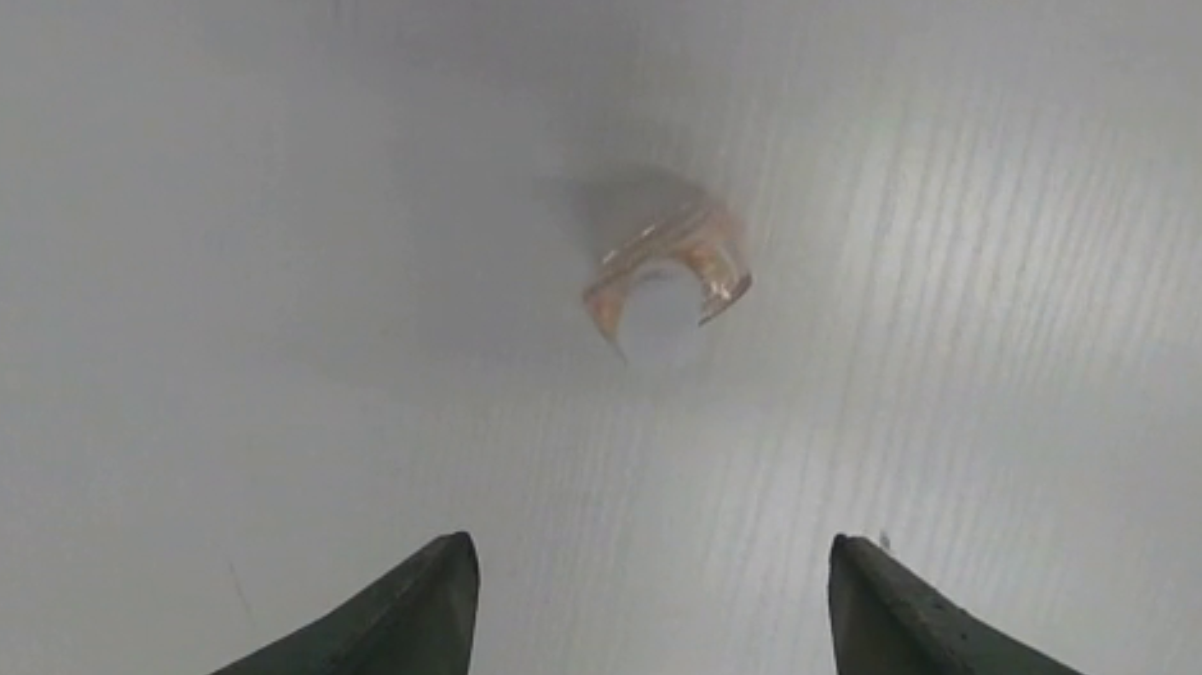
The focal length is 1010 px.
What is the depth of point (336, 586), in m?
0.289
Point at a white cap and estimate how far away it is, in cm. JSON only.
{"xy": [658, 336], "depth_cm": 19.8}
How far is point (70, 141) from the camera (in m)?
0.247
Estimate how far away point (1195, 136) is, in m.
0.231
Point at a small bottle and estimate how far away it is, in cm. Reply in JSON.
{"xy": [673, 269], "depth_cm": 20.2}
